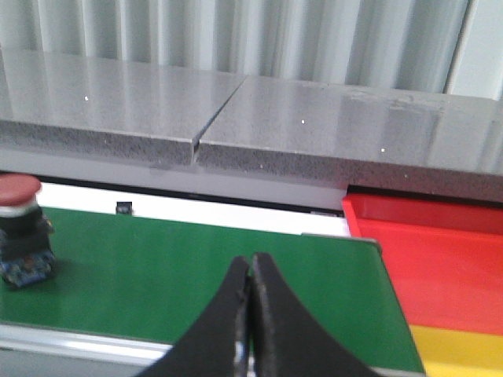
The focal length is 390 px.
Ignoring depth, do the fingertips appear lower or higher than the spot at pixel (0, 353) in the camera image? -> higher
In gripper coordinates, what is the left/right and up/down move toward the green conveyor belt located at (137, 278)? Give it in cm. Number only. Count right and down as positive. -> -9.2, 11.0
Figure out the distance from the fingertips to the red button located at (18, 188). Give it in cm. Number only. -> 21.8
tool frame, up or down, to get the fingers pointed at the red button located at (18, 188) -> down
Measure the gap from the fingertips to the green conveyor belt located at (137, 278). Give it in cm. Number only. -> 21.5
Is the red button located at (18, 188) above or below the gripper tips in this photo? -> above
